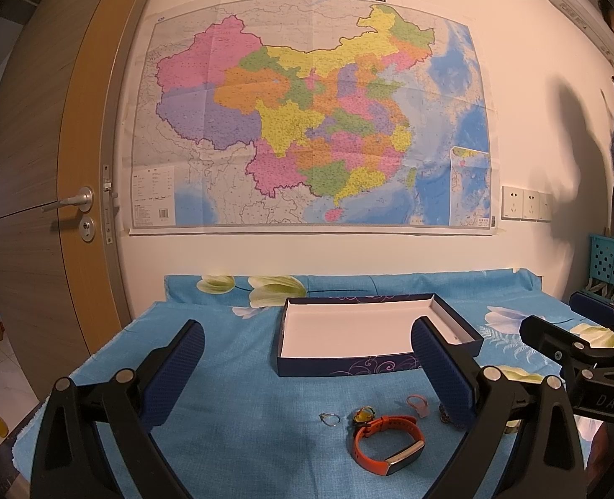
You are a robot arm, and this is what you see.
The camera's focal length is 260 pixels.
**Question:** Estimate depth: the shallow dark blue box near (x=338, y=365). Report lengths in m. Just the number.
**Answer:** 0.294

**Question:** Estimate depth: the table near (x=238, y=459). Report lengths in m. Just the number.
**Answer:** 0.169

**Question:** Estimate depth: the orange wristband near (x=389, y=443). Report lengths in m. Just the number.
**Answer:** 0.188

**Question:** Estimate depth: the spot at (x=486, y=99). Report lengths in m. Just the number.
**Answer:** 0.467

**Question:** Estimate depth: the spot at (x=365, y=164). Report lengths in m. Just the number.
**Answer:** 0.509

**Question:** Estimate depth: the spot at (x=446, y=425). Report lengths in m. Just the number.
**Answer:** 0.194

